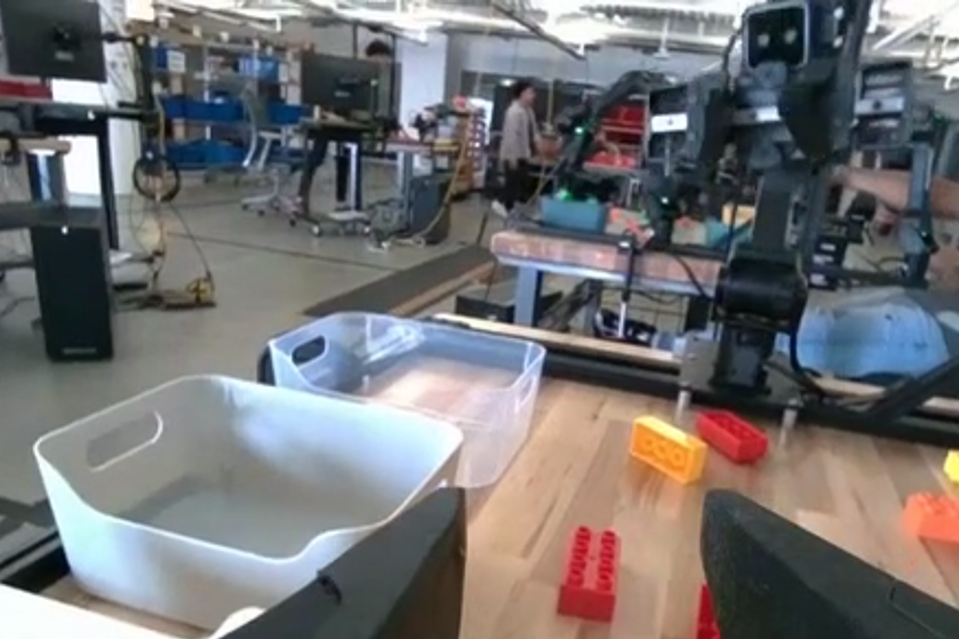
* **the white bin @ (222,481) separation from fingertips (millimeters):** 426
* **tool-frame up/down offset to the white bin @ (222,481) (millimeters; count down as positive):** 157
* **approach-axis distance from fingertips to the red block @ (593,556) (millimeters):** 269
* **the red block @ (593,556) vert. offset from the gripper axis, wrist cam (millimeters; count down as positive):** 175
